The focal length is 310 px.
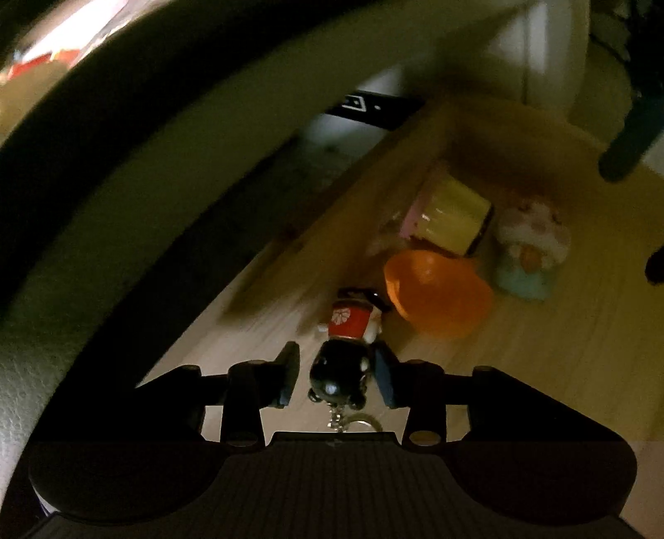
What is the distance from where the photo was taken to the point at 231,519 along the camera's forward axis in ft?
0.114

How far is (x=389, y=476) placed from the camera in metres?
0.047

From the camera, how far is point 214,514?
3.5cm

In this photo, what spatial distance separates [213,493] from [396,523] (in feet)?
0.107

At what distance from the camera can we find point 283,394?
0.101m

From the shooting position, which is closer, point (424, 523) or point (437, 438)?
point (424, 523)

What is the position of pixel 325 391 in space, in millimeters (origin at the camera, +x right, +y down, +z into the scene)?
(-5, 53, 124)

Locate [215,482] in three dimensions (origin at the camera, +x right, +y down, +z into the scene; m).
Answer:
(-0.023, 0.040, 0.043)

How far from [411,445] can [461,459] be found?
0.012 meters

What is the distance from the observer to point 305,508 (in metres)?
0.040

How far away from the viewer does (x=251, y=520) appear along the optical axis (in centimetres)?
3.5

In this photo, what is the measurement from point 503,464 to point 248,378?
0.243 ft

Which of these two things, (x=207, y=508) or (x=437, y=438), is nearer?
(x=207, y=508)

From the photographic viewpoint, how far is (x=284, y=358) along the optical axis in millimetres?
113

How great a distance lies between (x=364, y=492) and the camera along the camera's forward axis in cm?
4.4
